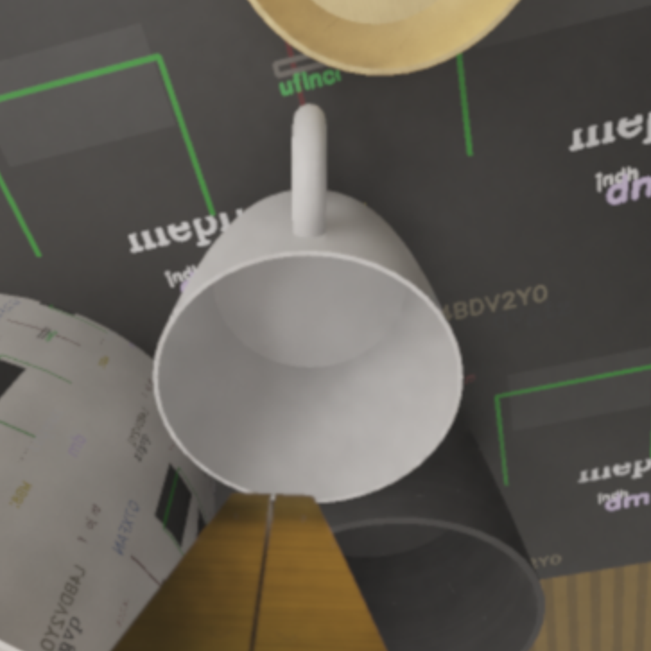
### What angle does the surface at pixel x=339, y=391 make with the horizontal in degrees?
84 deg

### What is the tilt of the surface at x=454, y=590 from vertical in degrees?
3 deg

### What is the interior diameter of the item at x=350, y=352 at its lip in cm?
9.6 cm

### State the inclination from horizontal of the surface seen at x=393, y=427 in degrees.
88 deg

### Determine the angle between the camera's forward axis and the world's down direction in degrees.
30 deg

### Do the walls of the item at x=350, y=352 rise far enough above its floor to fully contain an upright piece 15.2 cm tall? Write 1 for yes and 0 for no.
0

